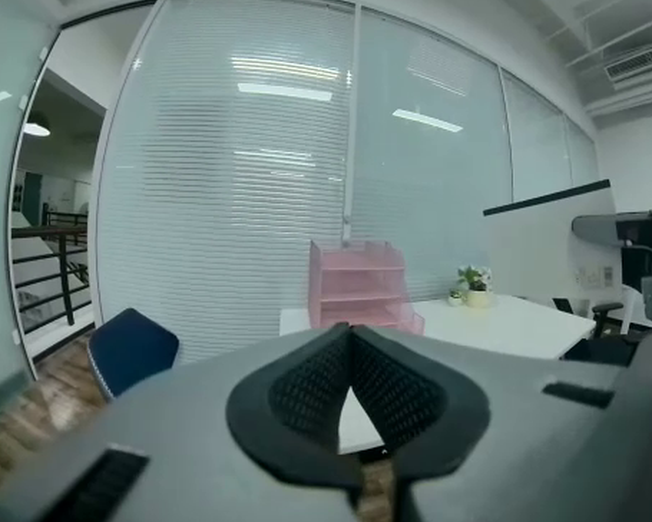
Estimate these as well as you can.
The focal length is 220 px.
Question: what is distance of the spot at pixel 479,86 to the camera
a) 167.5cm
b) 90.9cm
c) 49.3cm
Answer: b)

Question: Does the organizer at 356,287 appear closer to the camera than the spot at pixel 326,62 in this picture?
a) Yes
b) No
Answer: a)

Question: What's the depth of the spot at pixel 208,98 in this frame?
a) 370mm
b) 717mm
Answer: b)

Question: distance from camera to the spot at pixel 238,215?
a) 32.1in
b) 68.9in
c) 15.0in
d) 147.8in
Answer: a)

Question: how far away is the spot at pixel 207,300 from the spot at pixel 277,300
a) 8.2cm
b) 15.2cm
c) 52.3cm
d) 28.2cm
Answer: d)

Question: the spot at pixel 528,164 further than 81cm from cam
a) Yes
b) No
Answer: a)

